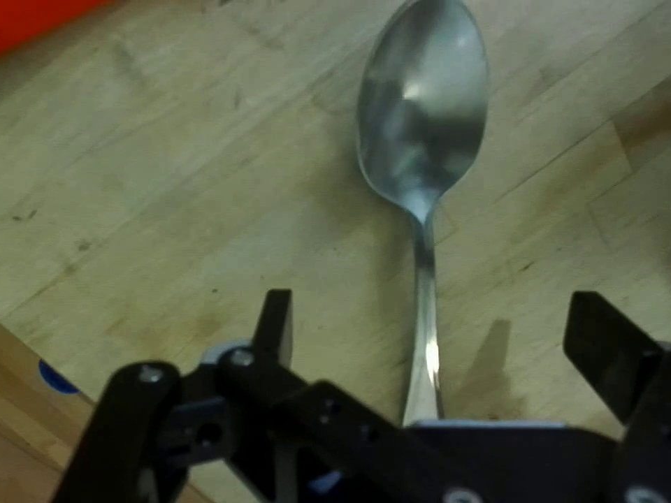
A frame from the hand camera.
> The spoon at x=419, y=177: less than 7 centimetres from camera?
no
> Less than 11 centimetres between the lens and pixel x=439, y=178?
no
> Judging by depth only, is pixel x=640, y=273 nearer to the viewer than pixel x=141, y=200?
no
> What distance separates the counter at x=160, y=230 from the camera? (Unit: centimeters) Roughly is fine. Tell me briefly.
16 centimetres, roughly.
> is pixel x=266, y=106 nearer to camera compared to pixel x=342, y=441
no
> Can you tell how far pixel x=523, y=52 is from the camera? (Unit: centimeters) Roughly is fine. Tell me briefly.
16 centimetres from the camera.
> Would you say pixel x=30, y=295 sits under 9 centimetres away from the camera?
no
